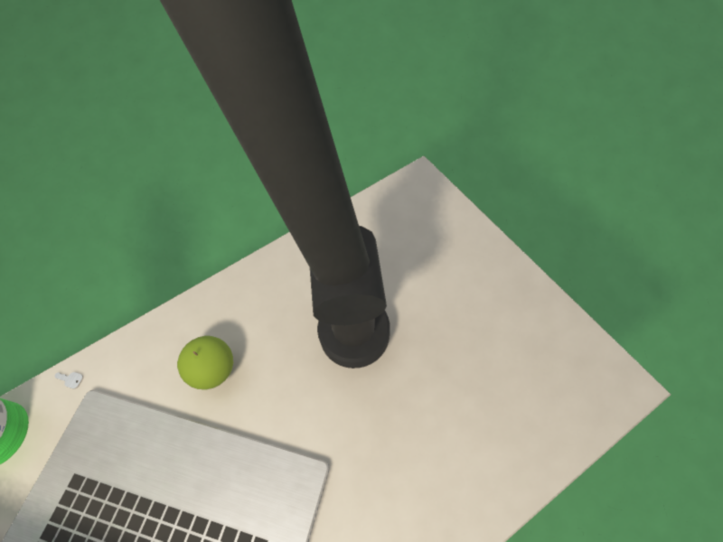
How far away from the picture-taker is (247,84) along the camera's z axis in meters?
0.227

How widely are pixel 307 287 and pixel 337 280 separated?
0.863 feet

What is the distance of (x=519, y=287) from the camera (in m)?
0.667

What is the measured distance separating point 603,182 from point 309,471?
150.3 centimetres

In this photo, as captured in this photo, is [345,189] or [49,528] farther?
[49,528]

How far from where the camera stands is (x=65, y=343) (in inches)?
53.65

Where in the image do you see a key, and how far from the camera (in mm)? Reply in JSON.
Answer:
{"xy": [70, 379], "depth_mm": 622}

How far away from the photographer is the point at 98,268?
148.9cm

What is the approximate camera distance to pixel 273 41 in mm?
214

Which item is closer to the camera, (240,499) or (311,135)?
(311,135)

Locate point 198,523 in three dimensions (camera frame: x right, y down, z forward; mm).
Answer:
(-193, 299, 522)

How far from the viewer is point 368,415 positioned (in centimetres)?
58.6

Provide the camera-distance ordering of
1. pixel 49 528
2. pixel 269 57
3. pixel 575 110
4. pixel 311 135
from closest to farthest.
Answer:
pixel 269 57, pixel 311 135, pixel 49 528, pixel 575 110

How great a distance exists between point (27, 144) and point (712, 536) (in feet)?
8.468

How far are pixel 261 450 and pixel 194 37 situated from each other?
0.490 m

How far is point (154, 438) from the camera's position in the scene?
1.875 ft

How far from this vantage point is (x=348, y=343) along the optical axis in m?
0.589

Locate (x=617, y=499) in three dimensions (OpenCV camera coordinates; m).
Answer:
(0.641, 0.571, 1.103)
